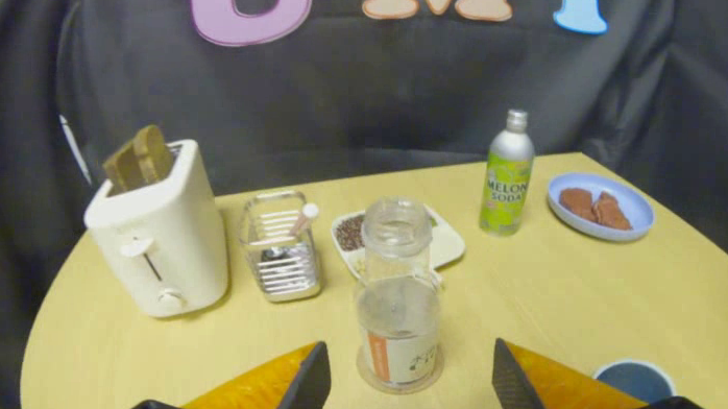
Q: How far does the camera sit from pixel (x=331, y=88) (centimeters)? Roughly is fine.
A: 67 centimeters
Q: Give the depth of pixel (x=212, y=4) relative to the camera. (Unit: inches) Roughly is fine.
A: 21 inches
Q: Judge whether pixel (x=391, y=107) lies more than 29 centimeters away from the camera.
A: yes
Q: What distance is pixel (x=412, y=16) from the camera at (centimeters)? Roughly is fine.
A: 61 centimeters
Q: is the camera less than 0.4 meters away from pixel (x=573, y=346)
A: yes
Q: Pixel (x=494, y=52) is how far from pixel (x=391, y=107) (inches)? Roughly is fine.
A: 11 inches
